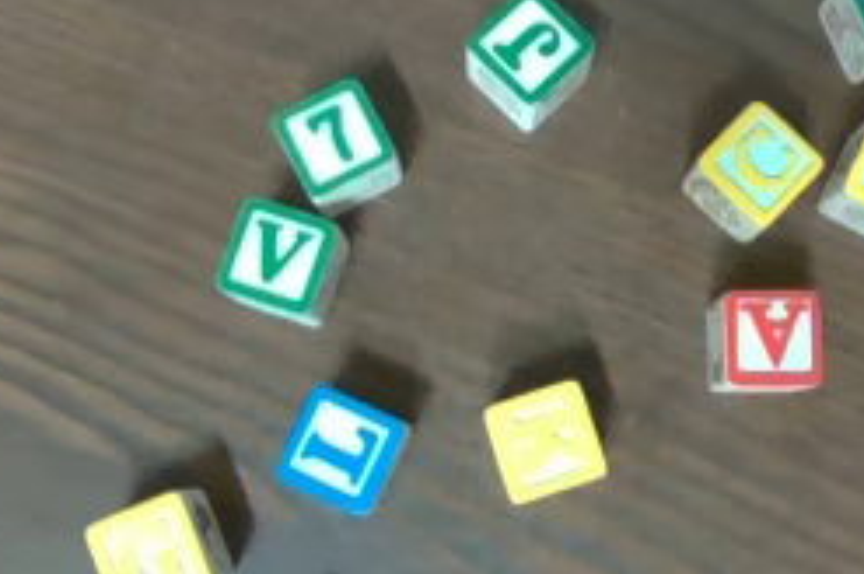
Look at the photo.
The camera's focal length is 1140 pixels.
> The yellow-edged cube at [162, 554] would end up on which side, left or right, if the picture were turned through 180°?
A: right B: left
A
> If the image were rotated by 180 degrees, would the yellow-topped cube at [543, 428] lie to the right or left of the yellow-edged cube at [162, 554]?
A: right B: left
B
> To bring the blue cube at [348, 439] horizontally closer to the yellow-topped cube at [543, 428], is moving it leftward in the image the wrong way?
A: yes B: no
A
